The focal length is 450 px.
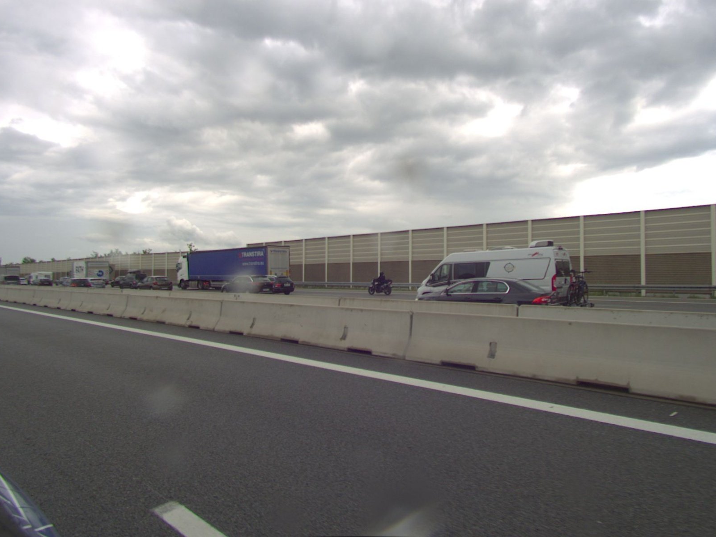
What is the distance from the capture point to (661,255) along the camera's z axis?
30.5 metres

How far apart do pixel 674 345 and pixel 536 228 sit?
3340 cm

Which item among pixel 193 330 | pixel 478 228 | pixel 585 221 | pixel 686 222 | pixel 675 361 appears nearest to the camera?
pixel 675 361

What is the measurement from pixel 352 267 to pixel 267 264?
1309cm

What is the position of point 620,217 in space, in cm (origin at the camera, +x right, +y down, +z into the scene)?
(1912, -363, 3245)

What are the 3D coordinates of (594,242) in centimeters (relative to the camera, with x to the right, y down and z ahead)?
(1785, -191, 3349)

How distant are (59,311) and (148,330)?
34.5ft

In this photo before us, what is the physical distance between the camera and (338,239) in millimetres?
51425

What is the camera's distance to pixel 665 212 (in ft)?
100

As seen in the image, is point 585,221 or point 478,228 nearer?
point 585,221

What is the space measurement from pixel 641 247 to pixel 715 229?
4.24 metres

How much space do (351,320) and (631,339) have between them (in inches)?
184

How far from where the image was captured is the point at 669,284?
30124mm

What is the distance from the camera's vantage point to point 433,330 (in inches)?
285

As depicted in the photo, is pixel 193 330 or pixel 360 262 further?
pixel 360 262

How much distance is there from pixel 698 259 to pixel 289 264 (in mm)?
30407

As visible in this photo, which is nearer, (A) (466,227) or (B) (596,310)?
(B) (596,310)

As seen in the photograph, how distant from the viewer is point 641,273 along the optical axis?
31.4 metres

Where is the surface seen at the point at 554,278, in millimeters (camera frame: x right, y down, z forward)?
(7026, 348, 15893)

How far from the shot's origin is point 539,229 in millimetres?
36290

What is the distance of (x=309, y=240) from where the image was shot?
2143 inches

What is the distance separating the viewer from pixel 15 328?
524 inches

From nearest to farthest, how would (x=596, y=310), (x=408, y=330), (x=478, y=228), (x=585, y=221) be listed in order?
1. (x=408, y=330)
2. (x=596, y=310)
3. (x=585, y=221)
4. (x=478, y=228)
